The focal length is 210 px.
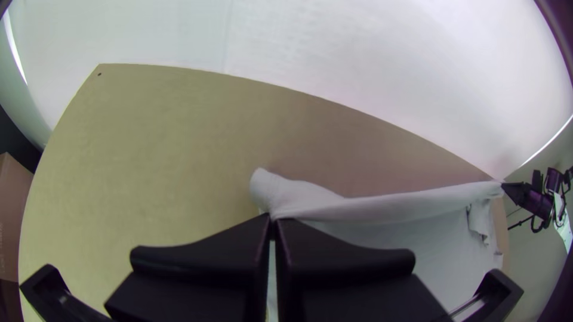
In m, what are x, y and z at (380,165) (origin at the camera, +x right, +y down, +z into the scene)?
(0.141, 0.003, 0.247)

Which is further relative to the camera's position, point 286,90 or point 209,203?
point 286,90

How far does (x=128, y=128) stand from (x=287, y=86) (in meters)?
0.219

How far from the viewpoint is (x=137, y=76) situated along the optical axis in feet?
0.712

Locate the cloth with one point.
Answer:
[382,209]

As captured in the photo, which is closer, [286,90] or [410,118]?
[286,90]

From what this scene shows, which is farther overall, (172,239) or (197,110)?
(197,110)

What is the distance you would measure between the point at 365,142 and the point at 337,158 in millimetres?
60

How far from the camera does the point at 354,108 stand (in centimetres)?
31.1

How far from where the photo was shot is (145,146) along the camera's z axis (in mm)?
181

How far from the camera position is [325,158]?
0.228m

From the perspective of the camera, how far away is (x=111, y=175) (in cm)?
15.8

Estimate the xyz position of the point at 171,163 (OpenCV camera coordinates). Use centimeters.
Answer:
(-9.8, 0.0, 18.1)

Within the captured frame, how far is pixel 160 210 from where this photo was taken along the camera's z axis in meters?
0.160

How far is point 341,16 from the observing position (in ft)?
0.617

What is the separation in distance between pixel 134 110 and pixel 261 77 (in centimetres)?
17.5

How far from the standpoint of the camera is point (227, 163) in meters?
0.196

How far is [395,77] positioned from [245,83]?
22.1 centimetres
